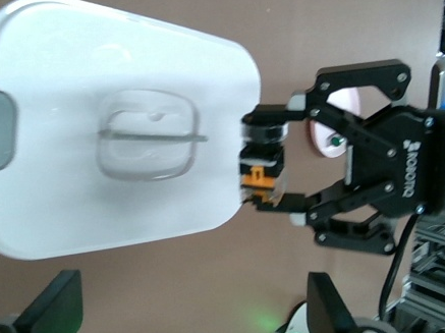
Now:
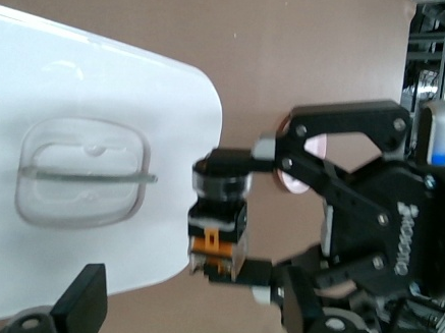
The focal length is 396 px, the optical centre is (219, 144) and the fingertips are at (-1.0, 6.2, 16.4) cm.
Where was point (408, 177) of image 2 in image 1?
[411, 119]
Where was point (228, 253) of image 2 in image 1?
[271, 185]
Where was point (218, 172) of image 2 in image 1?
[261, 122]
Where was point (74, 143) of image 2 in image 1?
[139, 110]
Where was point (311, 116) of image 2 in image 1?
[331, 74]
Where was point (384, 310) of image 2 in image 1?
[396, 227]
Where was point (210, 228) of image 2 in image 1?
[257, 166]
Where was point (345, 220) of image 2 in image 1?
[362, 155]
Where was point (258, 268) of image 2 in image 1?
[294, 199]
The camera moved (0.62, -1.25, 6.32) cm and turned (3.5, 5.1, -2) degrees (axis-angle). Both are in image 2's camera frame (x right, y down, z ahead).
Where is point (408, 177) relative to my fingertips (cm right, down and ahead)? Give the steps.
In image 1: (411, 119)
Lens distortion: small
Without the rotation = (411, 119) rotated by (-3.5, -5.1, 2) degrees = (369, 150)
Parallax in x = 369 − 408 = -39 px
Pixels from centre = 369 − 219 = 150 px
Depth = (focal length × move right − pixels from centre × move ahead) / parallax = (396 × 0.62 − 150 × 6.32) / (-39) = (245.52 − 948) / (-39) = -702.48 / (-39) = 18.0 cm
Right of the camera = (x − centre x) × depth / focal length = (408 − 219) × 18.0 / 396 = 8.6 cm
Down from the camera = (y − centre y) × depth / focal length = (177 − 144) × 18.0 / 396 = 1.5 cm
From the fingertips = (right, down, depth) − fingertips = (8.6, 1.5, 18.0) − (-1.0, 6.2, 16.4) = (9.6, -4.7, 1.6) cm
Between the fingers? no
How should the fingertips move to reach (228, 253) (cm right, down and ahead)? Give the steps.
In image 1: (271, 185)
Lens distortion: small
Without the rotation = (271, 185) rotated by (-3.5, -5.1, 2) degrees = (234, 210)
Parallax in y = 210 − 253 = -43 px
Pixels from centre = 210 − 144 = 66 px
Depth = (focal length × move down − pixels from centre × move ahead) / parallax = (396 × (-1.25) − 66 × 6.32) / (-43) = (-495 − 417.12) / (-43) = -912.12 / (-43) = 21.2 cm
Right of the camera = (x − centre x) × depth / focal length = (228 − 219) × 21.2 / 396 = 0.5 cm
Down from the camera = (y − centre y) × depth / focal length = (253 − 144) × 21.2 / 396 = 5.8 cm
From the fingertips = (right, down, depth) − fingertips = (0.5, 5.8, 21.2) − (-1.0, 6.2, 16.4) = (1.5, -0.4, 4.8) cm
Between the fingers? no
